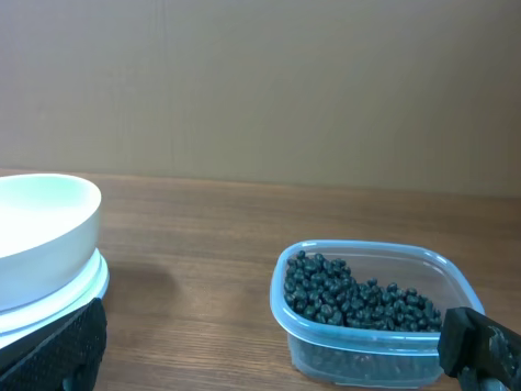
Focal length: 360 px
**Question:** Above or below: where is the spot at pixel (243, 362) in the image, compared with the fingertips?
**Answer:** below

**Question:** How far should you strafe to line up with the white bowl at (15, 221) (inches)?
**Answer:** 11.1 inches to the left

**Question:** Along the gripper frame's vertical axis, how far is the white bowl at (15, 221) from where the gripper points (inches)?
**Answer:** 4.4 inches down

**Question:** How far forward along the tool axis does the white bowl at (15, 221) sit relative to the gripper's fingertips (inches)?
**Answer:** 10.0 inches

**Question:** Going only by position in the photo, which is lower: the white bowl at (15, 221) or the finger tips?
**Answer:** the finger tips

